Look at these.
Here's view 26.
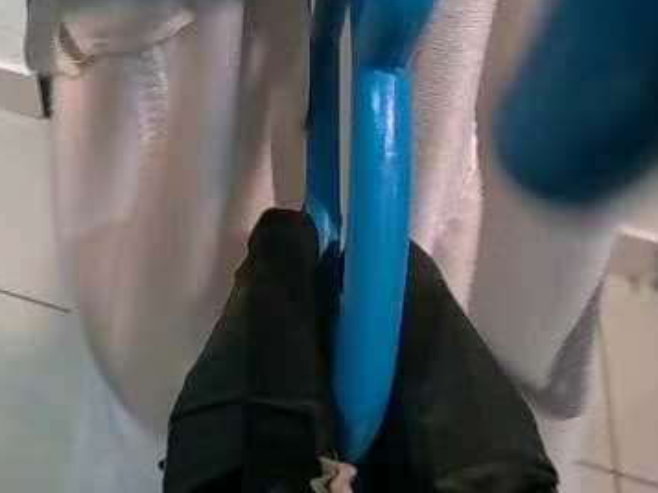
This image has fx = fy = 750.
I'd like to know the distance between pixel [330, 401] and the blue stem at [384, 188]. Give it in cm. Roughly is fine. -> 2
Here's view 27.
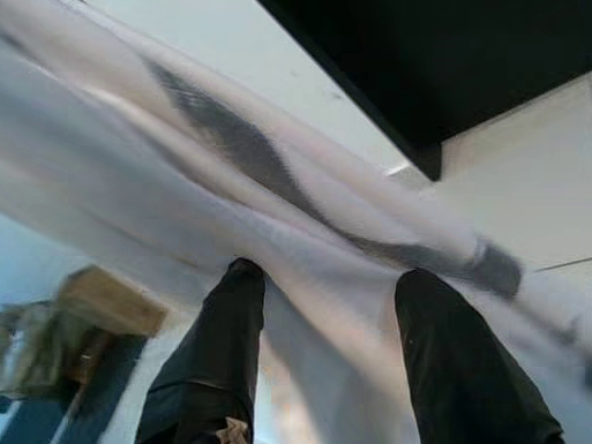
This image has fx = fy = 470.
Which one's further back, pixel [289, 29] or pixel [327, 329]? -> pixel [289, 29]
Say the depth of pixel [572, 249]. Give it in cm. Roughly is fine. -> 86
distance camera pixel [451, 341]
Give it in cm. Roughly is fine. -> 8
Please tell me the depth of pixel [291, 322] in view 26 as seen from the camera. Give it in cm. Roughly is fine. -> 7
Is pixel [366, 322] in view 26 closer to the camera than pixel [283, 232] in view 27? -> Yep
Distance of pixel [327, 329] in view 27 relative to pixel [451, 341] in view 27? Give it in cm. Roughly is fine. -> 3
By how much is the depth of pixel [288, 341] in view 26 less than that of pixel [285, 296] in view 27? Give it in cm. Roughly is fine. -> 4
